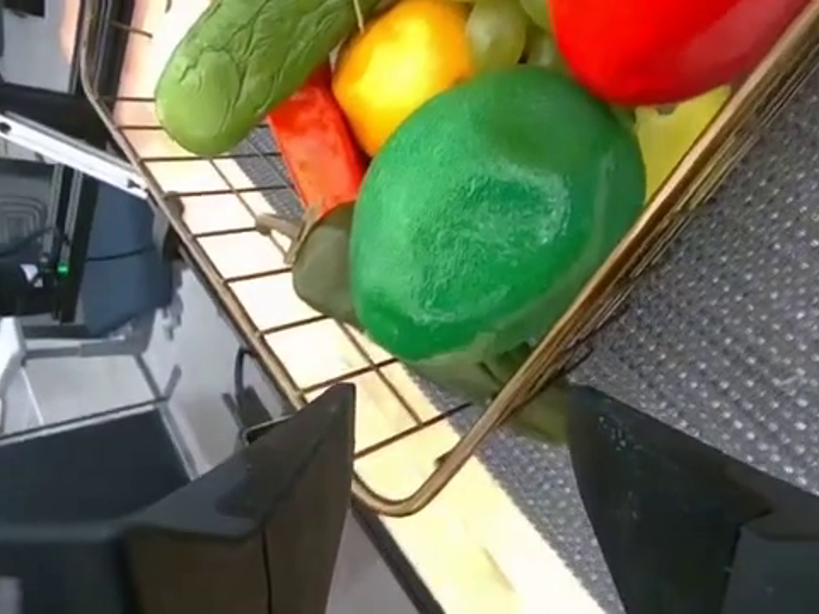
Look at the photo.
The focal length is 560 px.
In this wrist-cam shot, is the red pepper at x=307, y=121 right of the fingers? No
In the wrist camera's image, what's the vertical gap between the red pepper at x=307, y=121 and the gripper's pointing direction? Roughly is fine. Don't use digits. Five centimetres up
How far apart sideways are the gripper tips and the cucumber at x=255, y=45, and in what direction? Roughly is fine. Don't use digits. Five centimetres to the left
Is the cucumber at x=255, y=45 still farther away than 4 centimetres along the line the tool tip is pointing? Yes
